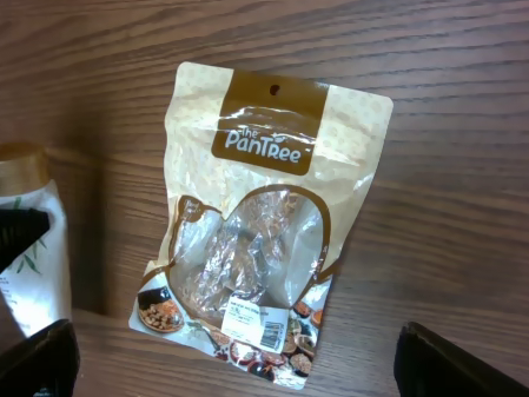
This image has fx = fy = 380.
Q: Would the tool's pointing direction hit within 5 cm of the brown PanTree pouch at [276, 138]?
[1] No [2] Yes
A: 2
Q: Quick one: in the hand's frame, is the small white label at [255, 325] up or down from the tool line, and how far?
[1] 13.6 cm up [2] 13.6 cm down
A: 2
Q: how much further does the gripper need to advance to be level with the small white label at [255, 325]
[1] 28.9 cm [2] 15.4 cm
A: 2
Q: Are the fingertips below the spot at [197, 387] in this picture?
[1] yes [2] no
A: 2
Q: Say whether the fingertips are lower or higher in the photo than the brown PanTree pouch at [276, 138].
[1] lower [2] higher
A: 1
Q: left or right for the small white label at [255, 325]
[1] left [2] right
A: 2
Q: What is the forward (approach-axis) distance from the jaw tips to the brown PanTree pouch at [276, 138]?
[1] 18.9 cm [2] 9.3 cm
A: 1
